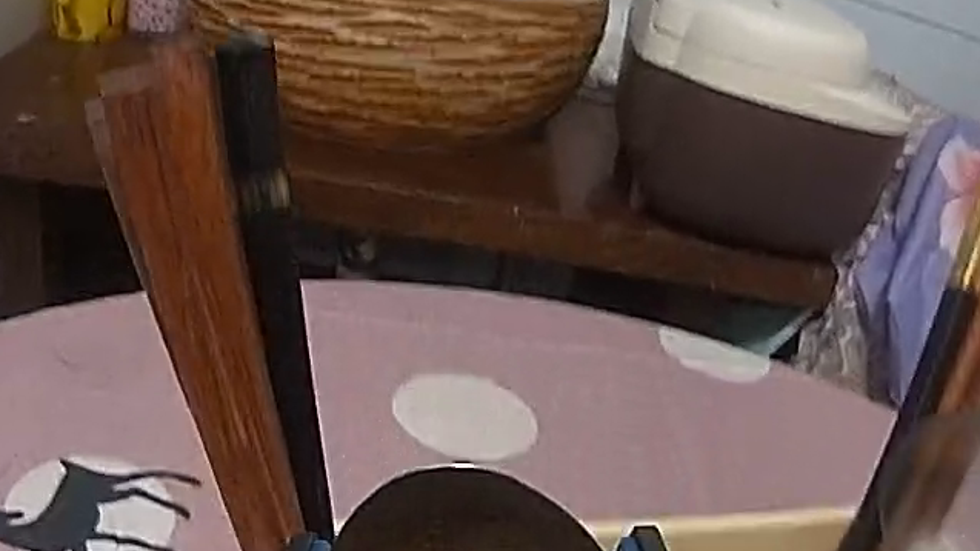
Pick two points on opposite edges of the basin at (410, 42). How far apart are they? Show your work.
Real span: about 33.9 cm
Opposite edges: (192, 10), (587, 66)
Span in the image = sqrt((587 - 192)^2 + (66 - 10)^2) = 399 px
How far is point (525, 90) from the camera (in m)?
0.763
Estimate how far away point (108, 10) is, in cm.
92.9
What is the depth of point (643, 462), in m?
0.462
